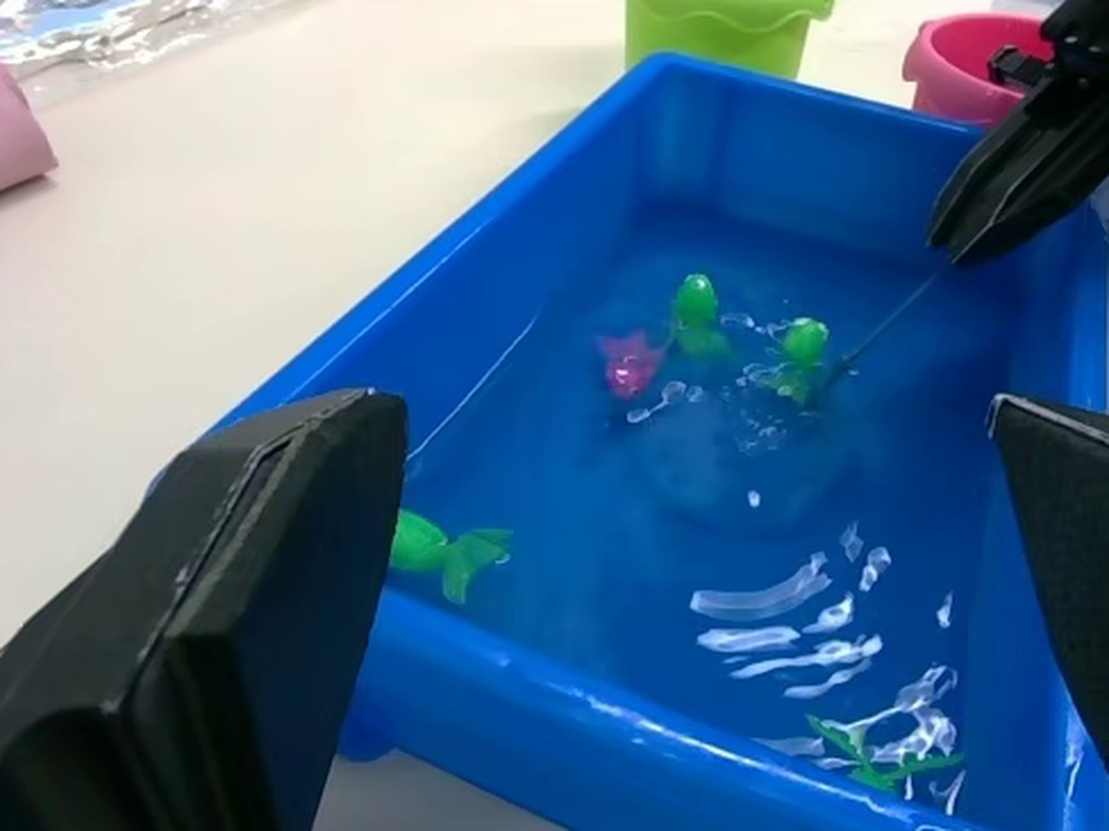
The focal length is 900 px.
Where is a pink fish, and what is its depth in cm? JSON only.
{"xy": [635, 362], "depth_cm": 31.3}
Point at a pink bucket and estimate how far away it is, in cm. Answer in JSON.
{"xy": [946, 64], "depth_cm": 35.2}
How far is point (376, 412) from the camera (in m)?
0.088
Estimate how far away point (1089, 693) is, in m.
0.080
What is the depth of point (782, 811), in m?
0.146
